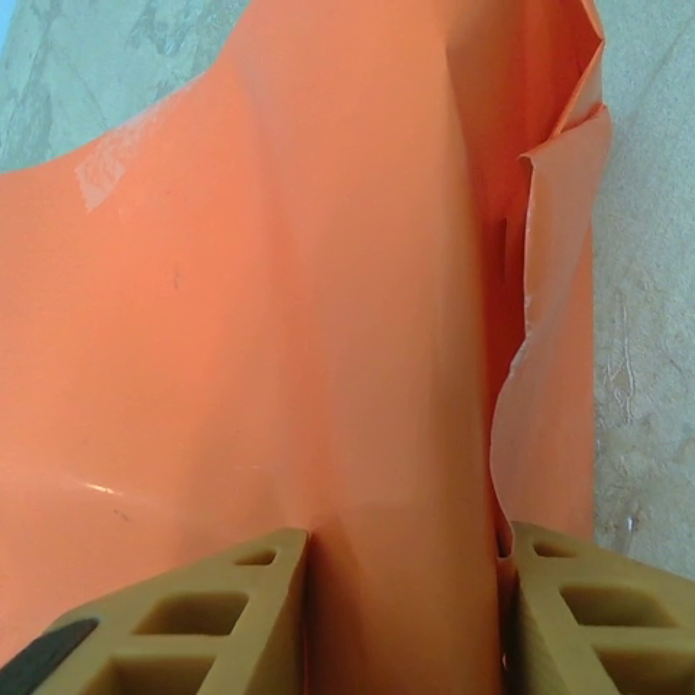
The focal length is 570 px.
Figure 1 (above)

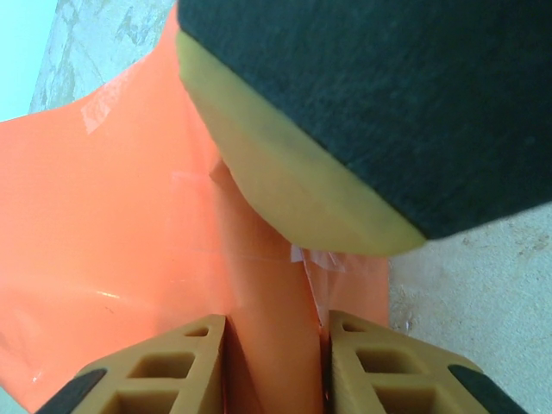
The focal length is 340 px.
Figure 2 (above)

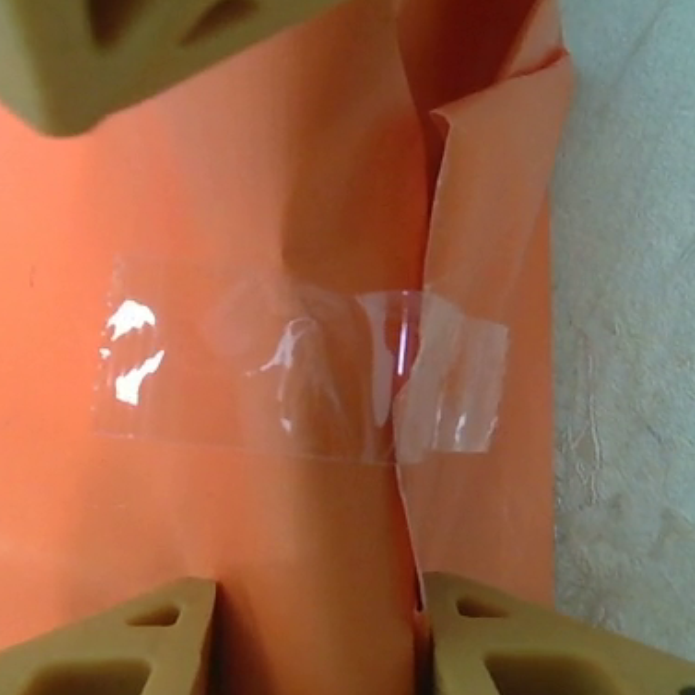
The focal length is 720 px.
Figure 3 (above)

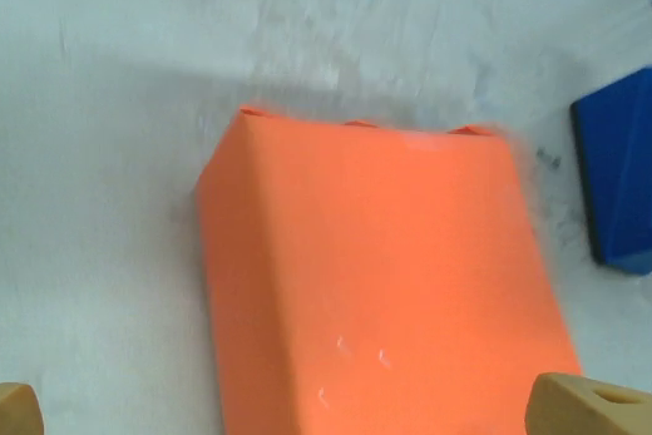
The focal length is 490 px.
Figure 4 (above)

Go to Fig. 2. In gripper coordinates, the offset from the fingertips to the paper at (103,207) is 6.6cm to the left, 1.5cm up and 4.5cm forward.
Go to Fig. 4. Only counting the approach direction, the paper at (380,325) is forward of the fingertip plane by 7.1cm.
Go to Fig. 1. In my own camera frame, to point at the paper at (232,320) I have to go up.
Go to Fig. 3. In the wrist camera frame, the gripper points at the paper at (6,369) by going up.
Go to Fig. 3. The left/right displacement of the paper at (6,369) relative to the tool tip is 5.2cm to the left.
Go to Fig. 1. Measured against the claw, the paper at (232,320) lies left.
